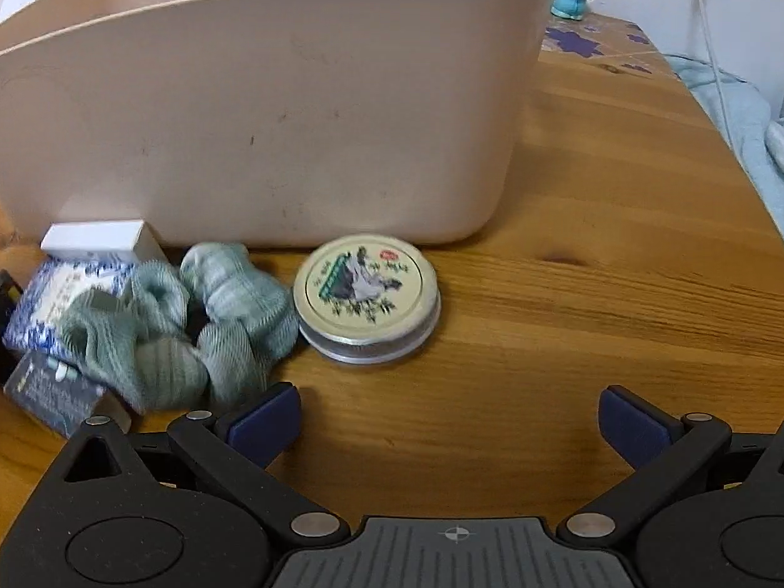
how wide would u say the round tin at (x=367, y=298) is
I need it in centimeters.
5.1 cm

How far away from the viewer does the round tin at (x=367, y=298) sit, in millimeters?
161 mm

